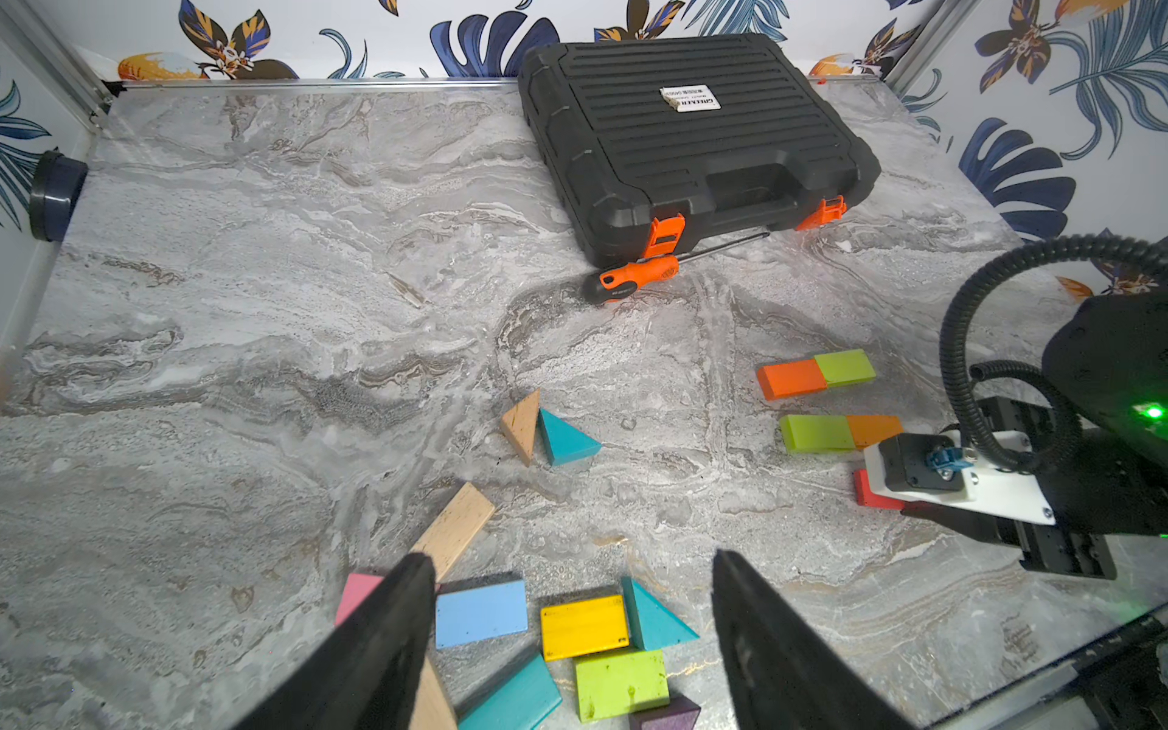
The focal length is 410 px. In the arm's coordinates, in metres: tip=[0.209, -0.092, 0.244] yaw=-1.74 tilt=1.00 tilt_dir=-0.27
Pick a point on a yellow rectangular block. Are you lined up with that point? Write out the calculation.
Yellow rectangular block: at (584, 625)
Going straight down, the gripper lands at: (527, 588)
Offset right in the image ≈ 0.040 m
Offset up in the image ≈ -0.022 m
Image right, in the arm's axes = (cos(yaw), sin(yaw)) = (cos(-1.74), sin(-1.74)) = (-0.168, -0.986)
Image up, in the arm's axes = (-sin(yaw), cos(yaw)) = (0.986, -0.168)
Move = offset right * image right + offset up * image up = 0.040 * (-0.168, -0.986) + (-0.022) * (0.986, -0.168) = (-0.028, -0.036) m
New position = tip + move = (0.209, -0.092) + (-0.028, -0.036) = (0.181, -0.128) m
Distance to move = sqrt((-0.028)^2 + (-0.036)^2) = 0.046 m
Lined up (within 0.02 m)? 0.046 >= 0.02, so no
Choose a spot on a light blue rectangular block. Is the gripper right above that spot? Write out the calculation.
Light blue rectangular block: at (479, 614)
Going straight down, the gripper lands at: (527, 588)
Offset right in the image ≈ -0.031 m
Offset up in the image ≈ -0.014 m
Image right, in the arm's axes = (cos(yaw), sin(yaw)) = (cos(-1.74), sin(-1.74)) = (-0.168, -0.986)
Image up, in the arm's axes = (-sin(yaw), cos(yaw)) = (0.986, -0.168)
Move = offset right * image right + offset up * image up = -0.031 * (-0.168, -0.986) + (-0.014) * (0.986, -0.168) = (-0.009, 0.033) m
New position = tip + move = (0.209, -0.092) + (-0.009, 0.033) = (0.200, -0.059) m
Distance to move = sqrt((-0.009)^2 + 0.033^2) = 0.034 m
Lined up (within 0.02 m)? 0.034 >= 0.02, so no
